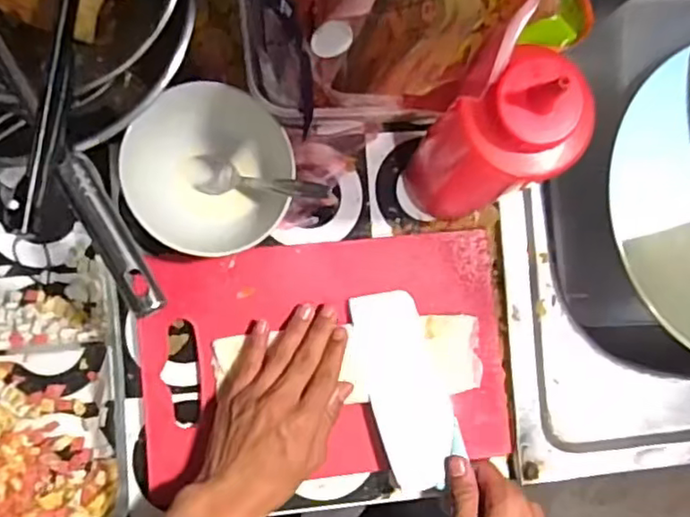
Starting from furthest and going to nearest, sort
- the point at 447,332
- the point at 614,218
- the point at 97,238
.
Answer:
the point at 447,332
the point at 614,218
the point at 97,238

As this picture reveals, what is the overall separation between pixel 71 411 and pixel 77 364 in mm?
35

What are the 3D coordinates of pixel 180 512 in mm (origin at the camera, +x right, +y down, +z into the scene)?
(-107, 165, 414)

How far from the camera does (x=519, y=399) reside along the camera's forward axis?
1.630ft

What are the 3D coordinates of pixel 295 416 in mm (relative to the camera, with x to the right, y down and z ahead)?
(-34, 110, 438)

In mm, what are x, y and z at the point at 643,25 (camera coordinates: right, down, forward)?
(237, -185, 480)

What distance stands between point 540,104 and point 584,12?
139 millimetres

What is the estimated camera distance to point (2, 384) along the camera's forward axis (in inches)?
18.86

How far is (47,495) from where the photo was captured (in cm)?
45.8

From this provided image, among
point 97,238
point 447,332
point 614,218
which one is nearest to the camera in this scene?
point 97,238

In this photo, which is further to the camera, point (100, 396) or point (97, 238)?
point (100, 396)

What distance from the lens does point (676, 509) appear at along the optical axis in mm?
1342

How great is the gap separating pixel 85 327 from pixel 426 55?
31.8 centimetres

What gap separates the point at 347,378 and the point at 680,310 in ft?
0.847

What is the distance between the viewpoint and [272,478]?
0.433 m

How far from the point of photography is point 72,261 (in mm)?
482

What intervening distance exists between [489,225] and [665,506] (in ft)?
3.845

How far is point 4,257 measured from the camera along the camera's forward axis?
0.485 meters

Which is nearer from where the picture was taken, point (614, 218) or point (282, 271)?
point (614, 218)

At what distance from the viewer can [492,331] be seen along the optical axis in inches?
19.68

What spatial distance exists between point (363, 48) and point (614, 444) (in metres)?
0.381

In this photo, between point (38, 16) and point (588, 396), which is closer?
point (38, 16)

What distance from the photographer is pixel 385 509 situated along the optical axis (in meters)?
0.821
